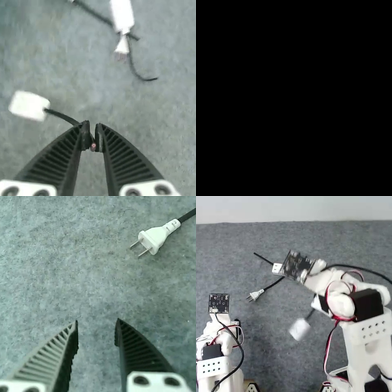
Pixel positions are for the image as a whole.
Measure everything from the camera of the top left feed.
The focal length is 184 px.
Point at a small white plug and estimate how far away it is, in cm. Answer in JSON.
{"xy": [122, 46], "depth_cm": 33.4}
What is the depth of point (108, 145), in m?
0.107
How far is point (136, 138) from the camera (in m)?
0.353
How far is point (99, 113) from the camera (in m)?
0.321
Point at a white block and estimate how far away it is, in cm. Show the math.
Location: (29, 106)
Endpoints: (25, 117), (33, 93)
Apparent span = √((33 - 25)² + (117 - 93)²) = 25 px
True span ≈ 3.8 cm
Depth = focal length · true span / apparent span = 184 · 3.8 / 25 = 28.0 cm
